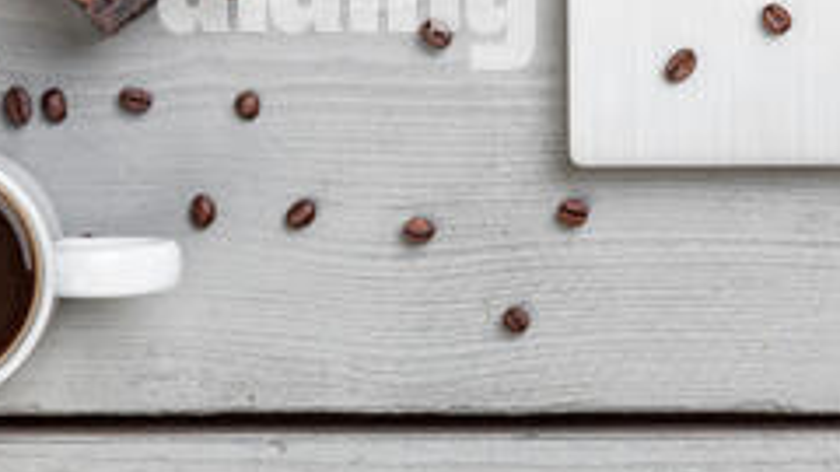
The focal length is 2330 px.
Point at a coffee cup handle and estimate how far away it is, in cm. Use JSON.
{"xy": [117, 267], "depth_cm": 69.6}
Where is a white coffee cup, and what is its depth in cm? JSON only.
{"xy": [47, 253], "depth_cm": 70.1}
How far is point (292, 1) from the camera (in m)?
0.77
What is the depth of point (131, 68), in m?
0.77
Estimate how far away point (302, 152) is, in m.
0.77
